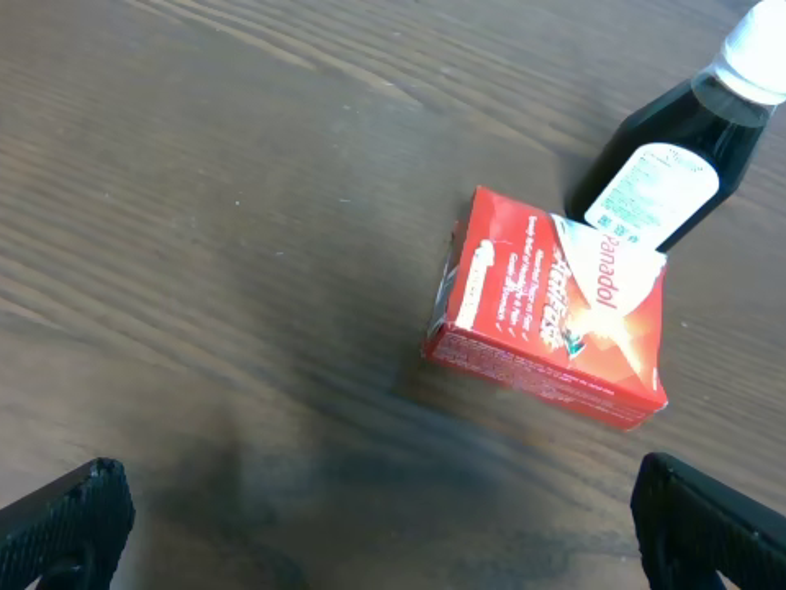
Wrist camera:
### In a 1x2 grid whose cells are indexed by increasing x, which cell contains the white cap near <781, 43>, column 0 or column 1?
column 1

### Moving the red Panadol box near <546, 325> away from the photo's centre by pulling: which side is the puller on, right or left?
right

